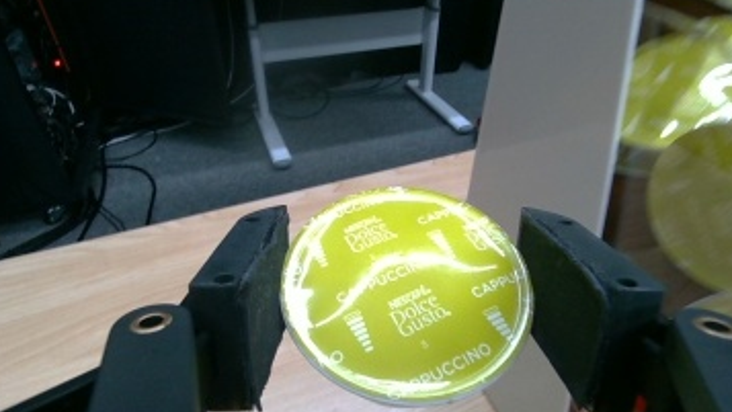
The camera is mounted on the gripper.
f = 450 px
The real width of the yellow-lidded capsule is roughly 49 mm.
